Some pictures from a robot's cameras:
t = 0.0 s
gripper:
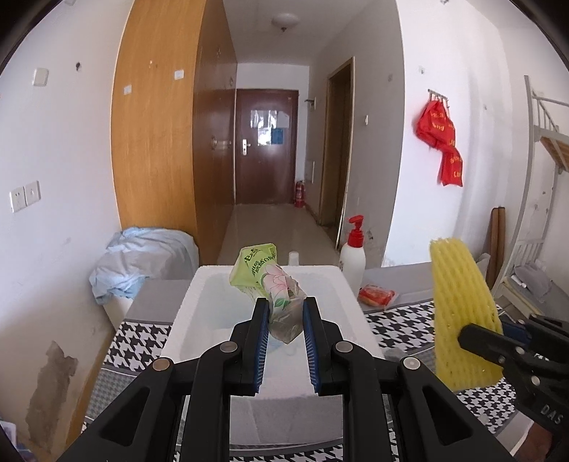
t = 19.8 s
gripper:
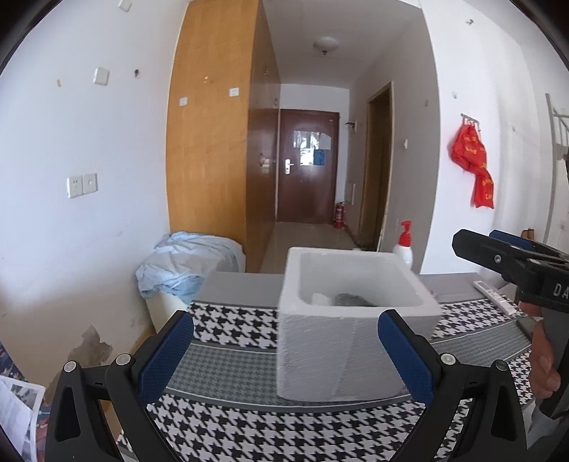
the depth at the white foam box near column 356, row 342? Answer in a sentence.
Measured from the camera, the white foam box near column 356, row 342 is 7.7 inches away.
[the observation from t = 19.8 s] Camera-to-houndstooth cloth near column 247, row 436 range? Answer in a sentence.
The distance from the camera to the houndstooth cloth near column 247, row 436 is 7.1 inches.
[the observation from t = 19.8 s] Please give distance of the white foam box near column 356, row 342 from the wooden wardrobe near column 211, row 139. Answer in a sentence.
The estimated distance from the wooden wardrobe near column 211, row 139 to the white foam box near column 356, row 342 is 56.5 inches.
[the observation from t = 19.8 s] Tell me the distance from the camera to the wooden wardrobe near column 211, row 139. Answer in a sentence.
Judging by eye, the wooden wardrobe near column 211, row 139 is 51.8 inches from the camera.
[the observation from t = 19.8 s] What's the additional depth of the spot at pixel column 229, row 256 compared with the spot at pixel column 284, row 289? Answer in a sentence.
The extra depth of the spot at pixel column 229, row 256 over the spot at pixel column 284, row 289 is 43.4 inches.
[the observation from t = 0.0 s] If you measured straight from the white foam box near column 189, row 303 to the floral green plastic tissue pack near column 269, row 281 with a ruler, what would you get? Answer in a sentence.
The white foam box near column 189, row 303 and the floral green plastic tissue pack near column 269, row 281 sit about 4.9 inches from each other.
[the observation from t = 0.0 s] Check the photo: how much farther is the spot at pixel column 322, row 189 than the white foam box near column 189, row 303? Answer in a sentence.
The spot at pixel column 322, row 189 sits deeper in the scene than the white foam box near column 189, row 303, by 104.4 inches.
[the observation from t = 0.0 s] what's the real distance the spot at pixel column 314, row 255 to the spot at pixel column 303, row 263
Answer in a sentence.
The vector from the spot at pixel column 314, row 255 to the spot at pixel column 303, row 263 has a length of 7.7 inches.
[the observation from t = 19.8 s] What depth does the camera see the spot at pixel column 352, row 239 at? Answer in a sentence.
The distance from the camera to the spot at pixel column 352, row 239 is 128.6 inches.
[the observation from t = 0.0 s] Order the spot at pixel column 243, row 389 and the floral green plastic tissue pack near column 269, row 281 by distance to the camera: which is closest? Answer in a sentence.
Of the two, the spot at pixel column 243, row 389 and the floral green plastic tissue pack near column 269, row 281, the one nearest the camera is the spot at pixel column 243, row 389.
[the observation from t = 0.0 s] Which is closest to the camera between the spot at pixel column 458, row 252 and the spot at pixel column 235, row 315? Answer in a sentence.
Of the spot at pixel column 458, row 252 and the spot at pixel column 235, row 315, the one in front from the camera's view is the spot at pixel column 458, row 252.
